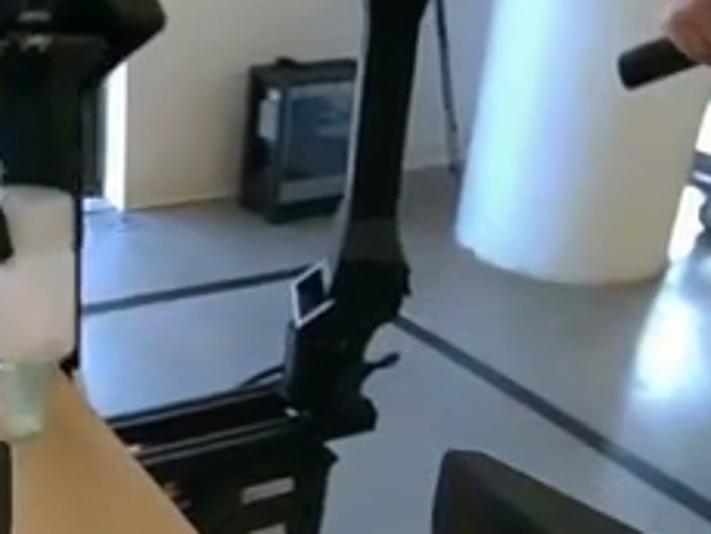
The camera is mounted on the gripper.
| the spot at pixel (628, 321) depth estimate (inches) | 128.8 |
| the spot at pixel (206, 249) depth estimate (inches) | 138.3 |
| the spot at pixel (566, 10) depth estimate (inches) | 129.3 |
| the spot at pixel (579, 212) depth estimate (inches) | 136.9 |
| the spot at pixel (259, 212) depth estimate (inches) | 154.6 |
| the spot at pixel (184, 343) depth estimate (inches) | 111.0 |
